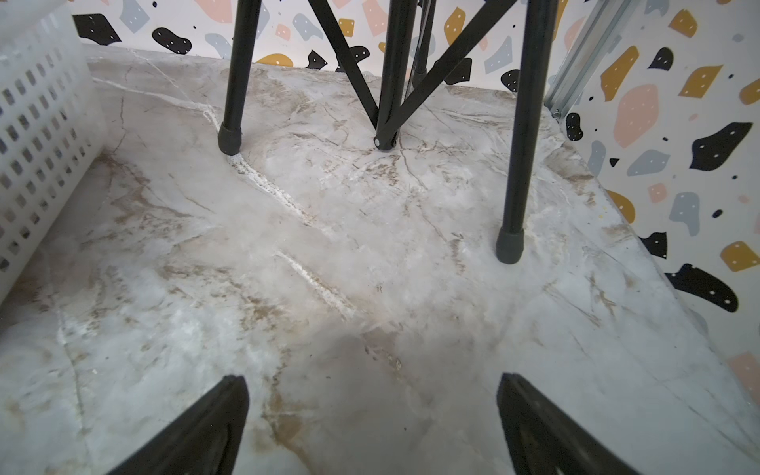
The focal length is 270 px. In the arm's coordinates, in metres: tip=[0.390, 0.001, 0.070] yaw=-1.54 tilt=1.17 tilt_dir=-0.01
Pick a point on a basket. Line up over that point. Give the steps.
Basket: pixel (61, 127)
Where the gripper would land: (365, 416)
Error right in the image ~ -0.210 m
Error up in the image ~ 0.142 m
Image right, in the arm's axes = (cos(yaw), sin(yaw)) = (cos(-1.54), sin(-1.54)) = (0.031, -1.000)
Image up, in the arm's axes = (-sin(yaw), cos(yaw)) = (1.000, 0.031)
Move = error right * image right + error up * image up = -0.210 * (0.031, -1.000) + 0.142 * (1.000, 0.031) = (0.135, 0.214) m
New position = tip + move = (0.390, 0.001) + (0.135, 0.214) = (0.525, 0.215) m
Distance to move = sqrt(0.135**2 + 0.214**2) = 0.253 m
Already lined up (within 0.02 m)? 0.253 >= 0.02, so no
